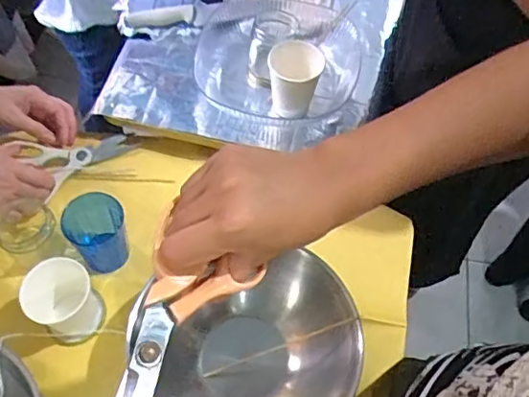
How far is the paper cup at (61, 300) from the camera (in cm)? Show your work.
Endpoints: (18, 300), (102, 301)
Actual size ≈ 9.7 cm
Apparent size = √((102 − 18)² + (301 − 300)²) = 84 px
Focal length ≈ 540 px
Distance from the camera = focal length × actual size / apparent size = 540 × 9.7 / 84 = 62.4 cm
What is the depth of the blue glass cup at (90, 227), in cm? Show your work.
Endpoints: (97, 191), (97, 273)
Actual size ≈ 10.1 cm
Apparent size = 273 − 191 = 82 px
Distance from the camera = focal length × actual size / apparent size = 540 × 10.1 / 82 = 66.5 cm
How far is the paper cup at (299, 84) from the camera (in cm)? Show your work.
Endpoints: (295, 39), (295, 118)
Actual size ≈ 10.9 cm
Apparent size = 118 − 39 = 79 px
Distance from the camera = focal length × actual size / apparent size = 540 × 10.9 / 79 = 74.5 cm
